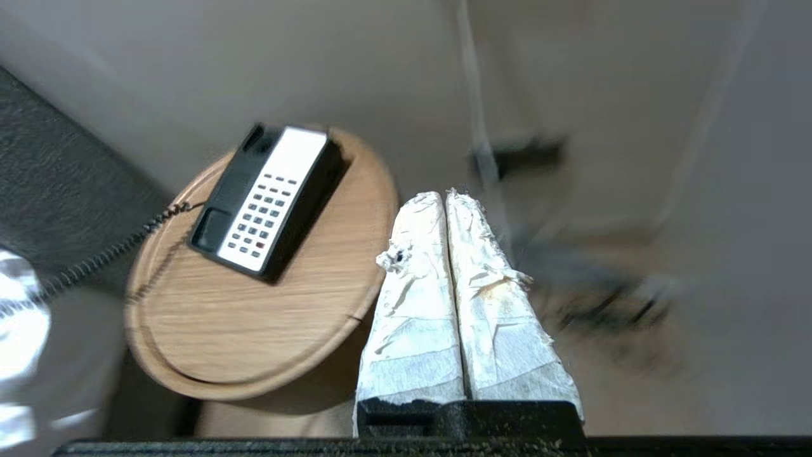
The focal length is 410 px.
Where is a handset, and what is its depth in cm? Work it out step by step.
Position in the image: (275, 188)
Opposite edges: (228, 265), (309, 129)
Size in the image = sqrt((309 - 228)^2 + (265 - 129)^2) = 158 px
Real size: about 20.7 cm
Distance from the camera = focal length * real size / size in the image = 410 * 20.7 / 158 = 53.7 cm
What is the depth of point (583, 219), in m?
0.939
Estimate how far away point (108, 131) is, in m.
0.812
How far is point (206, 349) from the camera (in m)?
0.504
